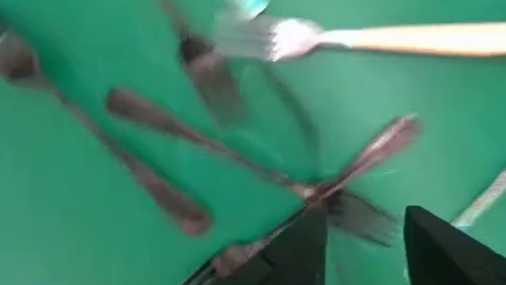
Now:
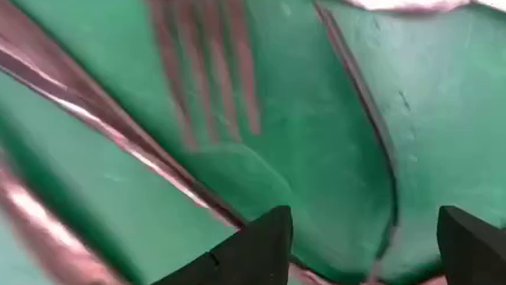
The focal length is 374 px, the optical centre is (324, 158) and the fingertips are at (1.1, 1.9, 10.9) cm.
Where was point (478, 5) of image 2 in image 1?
[324, 45]
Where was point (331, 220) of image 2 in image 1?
[291, 156]
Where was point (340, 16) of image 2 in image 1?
[270, 66]
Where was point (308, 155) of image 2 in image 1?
[272, 128]
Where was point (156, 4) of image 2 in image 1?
[193, 81]
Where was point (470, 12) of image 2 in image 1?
[321, 49]
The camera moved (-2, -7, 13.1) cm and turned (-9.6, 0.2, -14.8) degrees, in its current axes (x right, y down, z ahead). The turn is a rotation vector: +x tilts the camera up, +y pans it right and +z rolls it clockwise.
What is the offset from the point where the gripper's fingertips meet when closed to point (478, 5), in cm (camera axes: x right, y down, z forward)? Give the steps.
In image 1: (324, 45)
Lens distortion: small
Without the rotation = (324, 45) rotated by (9.6, -0.2, 14.8) degrees = (362, -23)
Shift in x = 362 - 478 = -116 px
Pixels from centre = 362 - 324 = 38 px
Depth = (focal length * move right - pixels from centre * move ahead) / shift = (374 * (-2) - 38 * 13.1) / (-116) = (-748 - 497.8) / (-116) = -1245.8 / (-116) = 10.7 cm
Right of the camera = (x - centre x) * depth / focal length = (478 - 324) * 10.7 / 374 = 4.4 cm
Down from the camera = (y - centre y) * depth / focal length = (5 - 158) * 10.7 / 374 = -4.4 cm
From the fingertips = (right, down, depth) - fingertips = (4.4, -4.4, 10.7) - (1.1, 1.9, 10.9) = (3.3, -6.3, -0.2) cm
Between the fingers? no
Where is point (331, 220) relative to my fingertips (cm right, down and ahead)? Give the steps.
In image 1: (291, 156)
Lens distortion: small
Without the rotation = (291, 156) rotated by (9.6, -0.2, 14.8) degrees = (299, 85)
Shift in y = 85 - 220 = -135 px
Pixels from centre = 85 - 158 = -73 px
Depth = (focal length * move down - pixels from centre * move ahead) / shift = (374 * (-7) - (-73) * 13.1) / (-135) = (-2618 - (-956.3)) / (-135) = -1661.7 / (-135) = 12.3 cm
Right of the camera = (x - centre x) * depth / focal length = (331 - 324) * 12.3 / 374 = 0.2 cm
Down from the camera = (y - centre y) * depth / focal length = (220 - 158) * 12.3 / 374 = 2.0 cm
From the fingertips = (right, down, depth) - fingertips = (0.2, 2.0, 12.3) - (1.1, 1.9, 10.9) = (-0.9, 0.1, 1.4) cm
Between the fingers? maybe
